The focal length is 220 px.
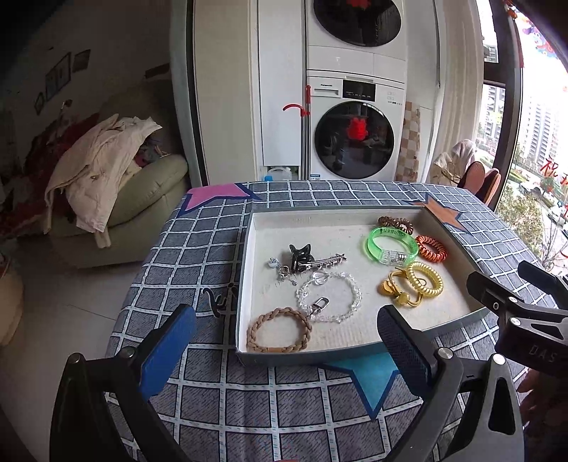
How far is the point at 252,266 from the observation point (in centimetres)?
26.8

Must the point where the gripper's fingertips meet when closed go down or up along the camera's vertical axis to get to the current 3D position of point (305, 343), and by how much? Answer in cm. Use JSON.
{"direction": "down", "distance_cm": 5.6}

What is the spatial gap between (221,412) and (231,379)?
0.03 meters

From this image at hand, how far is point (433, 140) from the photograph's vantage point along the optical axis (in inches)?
47.96

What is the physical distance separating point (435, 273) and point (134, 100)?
1649mm

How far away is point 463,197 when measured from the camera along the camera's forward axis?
44.7cm

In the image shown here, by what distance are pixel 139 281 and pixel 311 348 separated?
240 millimetres

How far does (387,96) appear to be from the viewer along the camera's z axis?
0.98 meters

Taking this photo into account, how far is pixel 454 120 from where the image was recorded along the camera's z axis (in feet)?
2.77

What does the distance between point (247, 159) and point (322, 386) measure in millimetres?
1020

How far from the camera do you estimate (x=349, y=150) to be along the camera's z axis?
1.21m

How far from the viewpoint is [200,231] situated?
34.2 cm

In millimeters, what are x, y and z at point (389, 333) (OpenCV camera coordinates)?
(48, 42, 88)

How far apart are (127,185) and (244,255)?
0.85m

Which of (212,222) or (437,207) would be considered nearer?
(212,222)

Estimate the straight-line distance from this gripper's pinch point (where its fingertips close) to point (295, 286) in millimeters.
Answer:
115

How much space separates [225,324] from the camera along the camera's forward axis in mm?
208

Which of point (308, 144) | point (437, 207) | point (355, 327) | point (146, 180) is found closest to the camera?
point (355, 327)

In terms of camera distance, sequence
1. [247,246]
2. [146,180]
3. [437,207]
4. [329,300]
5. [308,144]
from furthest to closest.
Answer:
[308,144]
[146,180]
[437,207]
[247,246]
[329,300]

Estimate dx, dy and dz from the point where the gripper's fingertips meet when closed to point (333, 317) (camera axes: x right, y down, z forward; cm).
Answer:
(4.8, 4.0, 7.8)

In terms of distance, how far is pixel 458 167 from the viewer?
0.81 metres

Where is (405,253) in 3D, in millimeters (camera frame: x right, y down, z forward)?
(156, 13, 257)

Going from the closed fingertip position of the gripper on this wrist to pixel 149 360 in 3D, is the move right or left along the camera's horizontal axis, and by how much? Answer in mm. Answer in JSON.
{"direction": "left", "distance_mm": 49}

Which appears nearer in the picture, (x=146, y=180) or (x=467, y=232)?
(x=467, y=232)

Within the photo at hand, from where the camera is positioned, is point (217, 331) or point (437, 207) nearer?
point (217, 331)

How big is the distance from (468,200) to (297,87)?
1054mm

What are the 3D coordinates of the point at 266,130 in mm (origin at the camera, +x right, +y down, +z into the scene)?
(-121, -677, 1199)
